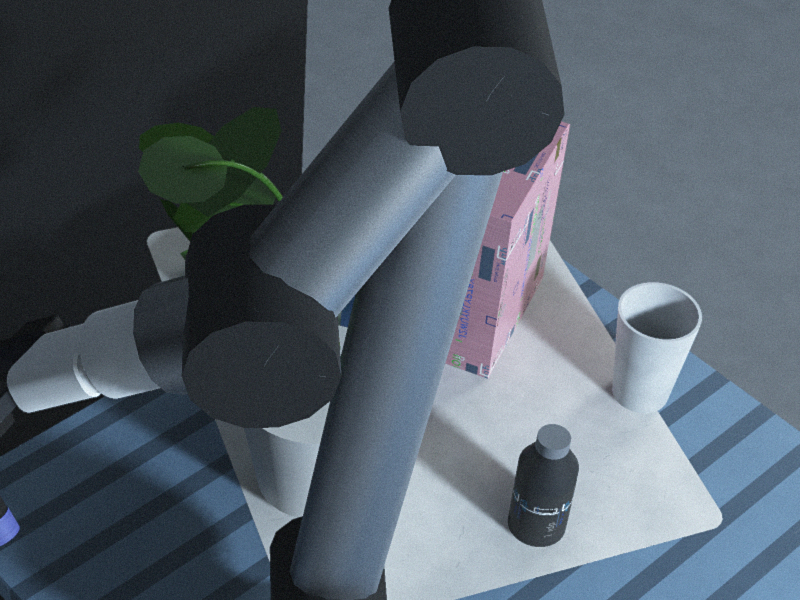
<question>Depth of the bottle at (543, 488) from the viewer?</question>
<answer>Maybe 1.47m.</answer>
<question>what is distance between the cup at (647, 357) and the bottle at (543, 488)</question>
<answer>It comes to 0.20m.</answer>
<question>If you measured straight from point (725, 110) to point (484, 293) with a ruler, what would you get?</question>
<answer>Around 1.82m.</answer>
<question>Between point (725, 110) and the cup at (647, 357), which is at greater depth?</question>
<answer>Probably point (725, 110).</answer>
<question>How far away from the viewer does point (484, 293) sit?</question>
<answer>Somewhere near 1.60m.</answer>
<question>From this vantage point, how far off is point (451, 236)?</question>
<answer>It's 1.02m away.</answer>
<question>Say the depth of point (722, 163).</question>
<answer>I'd estimate 3.17m.</answer>
